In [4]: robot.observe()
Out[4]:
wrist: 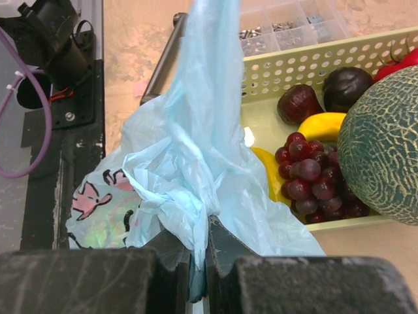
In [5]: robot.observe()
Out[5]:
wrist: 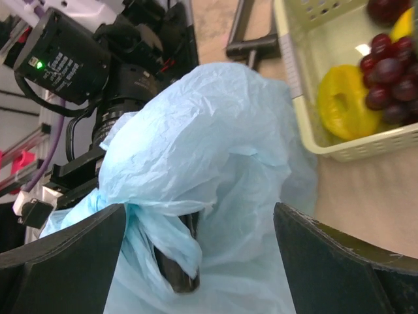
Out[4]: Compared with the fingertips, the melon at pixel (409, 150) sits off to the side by 130 millimetres right.
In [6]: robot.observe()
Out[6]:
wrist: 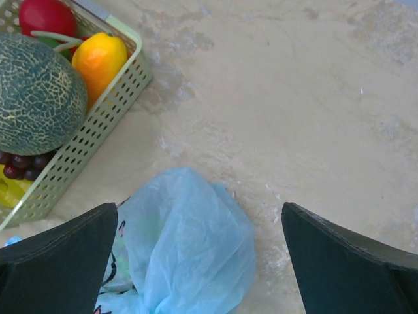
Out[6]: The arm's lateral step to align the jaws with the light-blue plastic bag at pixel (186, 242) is 11 millimetres left.
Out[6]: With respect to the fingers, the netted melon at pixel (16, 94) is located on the left.
